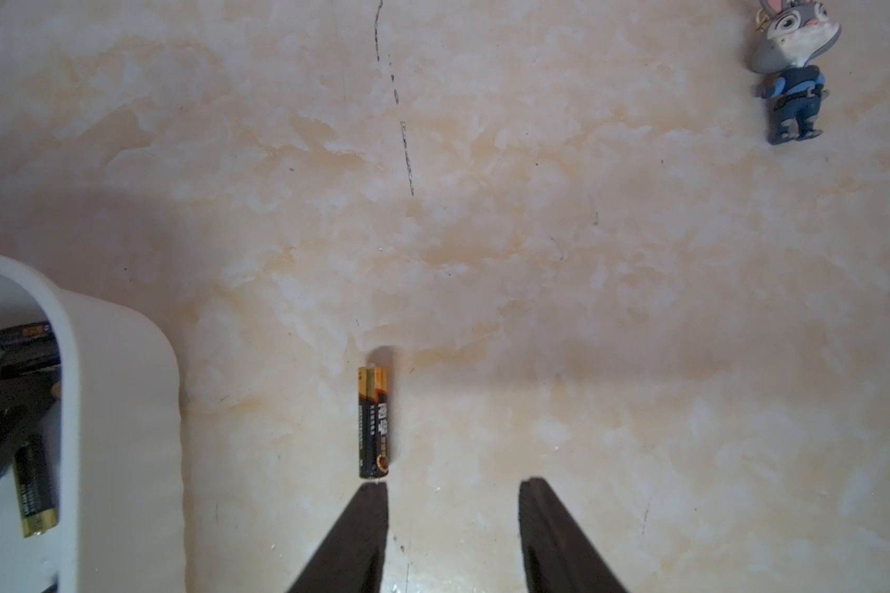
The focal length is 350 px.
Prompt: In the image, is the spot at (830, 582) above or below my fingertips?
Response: below

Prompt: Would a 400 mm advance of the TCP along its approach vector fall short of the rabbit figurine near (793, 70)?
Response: no

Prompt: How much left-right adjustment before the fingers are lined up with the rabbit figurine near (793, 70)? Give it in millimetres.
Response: 186 mm right

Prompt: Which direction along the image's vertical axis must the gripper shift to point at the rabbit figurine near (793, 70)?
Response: up

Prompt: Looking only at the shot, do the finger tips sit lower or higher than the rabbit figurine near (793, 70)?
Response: lower

